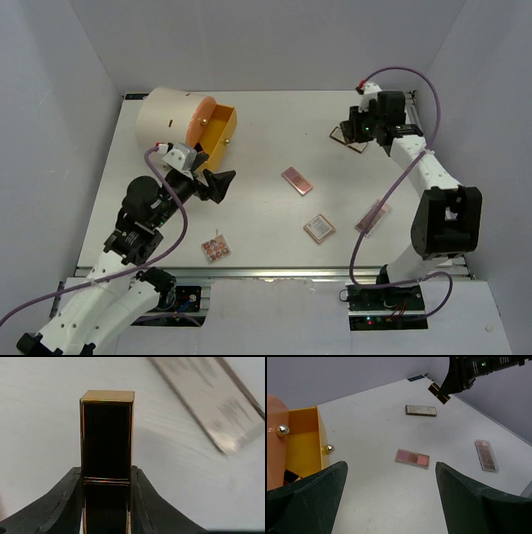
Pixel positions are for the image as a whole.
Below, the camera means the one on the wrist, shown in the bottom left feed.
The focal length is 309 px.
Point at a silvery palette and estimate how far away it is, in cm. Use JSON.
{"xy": [204, 382], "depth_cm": 28.2}
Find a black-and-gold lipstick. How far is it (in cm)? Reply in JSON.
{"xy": [106, 432], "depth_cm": 13.3}
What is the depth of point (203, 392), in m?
0.28
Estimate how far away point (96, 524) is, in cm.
14.5
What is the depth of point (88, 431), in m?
0.13
